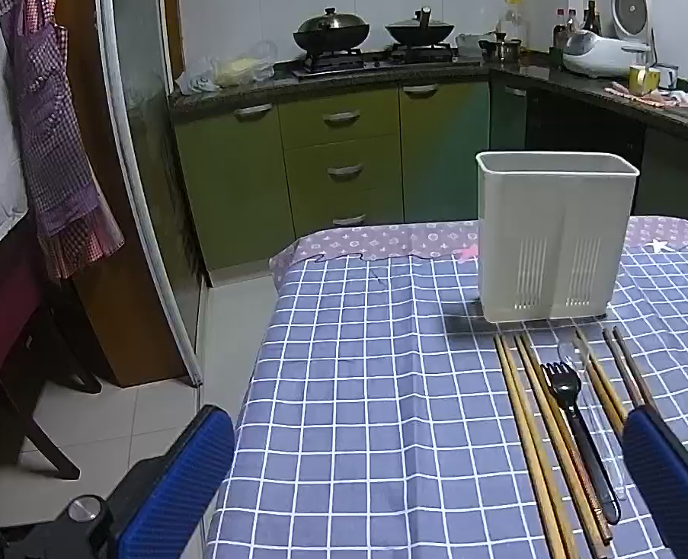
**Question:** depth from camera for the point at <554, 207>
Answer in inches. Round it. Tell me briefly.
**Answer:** 15 in from the camera.

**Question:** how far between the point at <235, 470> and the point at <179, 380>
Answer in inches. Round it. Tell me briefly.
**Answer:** Around 51 in, point to point.

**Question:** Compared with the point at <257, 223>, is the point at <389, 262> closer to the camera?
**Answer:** yes

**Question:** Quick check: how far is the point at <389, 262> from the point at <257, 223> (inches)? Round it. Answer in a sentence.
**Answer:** That's roughly 56 in.

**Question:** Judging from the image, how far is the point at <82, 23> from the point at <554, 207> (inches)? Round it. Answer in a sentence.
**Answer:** I'd say 47 in.

